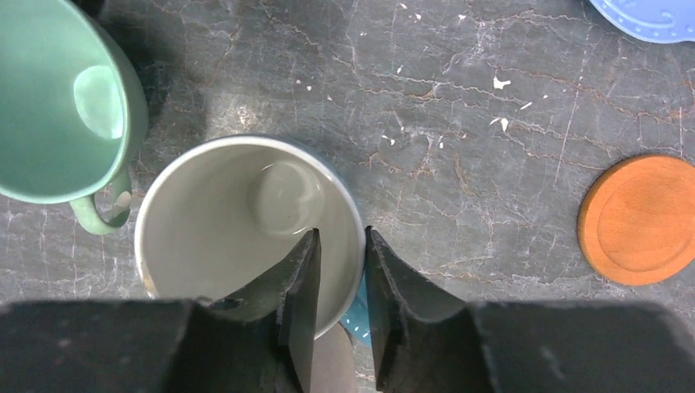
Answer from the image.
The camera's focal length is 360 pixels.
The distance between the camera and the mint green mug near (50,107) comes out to one hundred ninety-five millimetres.
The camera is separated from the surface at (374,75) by two hundred fifteen millimetres.
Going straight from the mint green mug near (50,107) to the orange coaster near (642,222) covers three hundred seventy-two millimetres.
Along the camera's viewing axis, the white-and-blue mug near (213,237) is one hundred seventy-three millimetres out.
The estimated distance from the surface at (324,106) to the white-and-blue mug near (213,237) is one hundred two millimetres.
